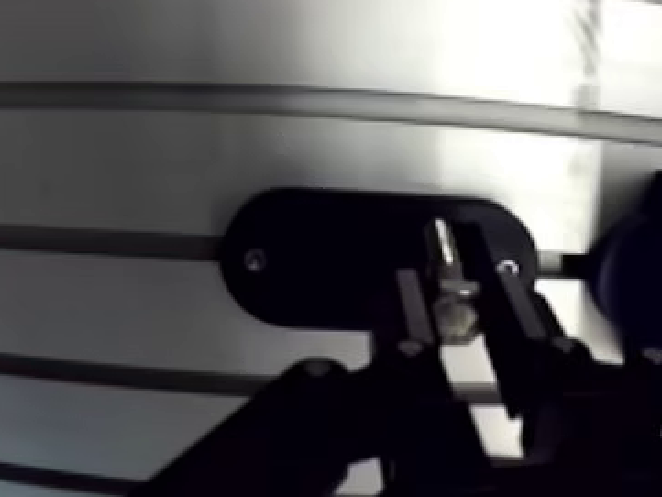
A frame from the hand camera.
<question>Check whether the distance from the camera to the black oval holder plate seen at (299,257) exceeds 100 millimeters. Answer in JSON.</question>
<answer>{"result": true}</answer>
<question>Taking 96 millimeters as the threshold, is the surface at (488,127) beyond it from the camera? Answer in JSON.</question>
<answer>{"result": true}</answer>
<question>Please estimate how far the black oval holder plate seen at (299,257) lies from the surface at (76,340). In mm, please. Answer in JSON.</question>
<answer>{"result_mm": 90}</answer>
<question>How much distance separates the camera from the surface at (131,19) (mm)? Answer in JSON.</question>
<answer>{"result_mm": 213}</answer>
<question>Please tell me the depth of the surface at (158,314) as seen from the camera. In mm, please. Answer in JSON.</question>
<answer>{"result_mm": 239}</answer>
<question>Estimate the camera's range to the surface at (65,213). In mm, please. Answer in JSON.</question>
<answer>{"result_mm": 229}</answer>
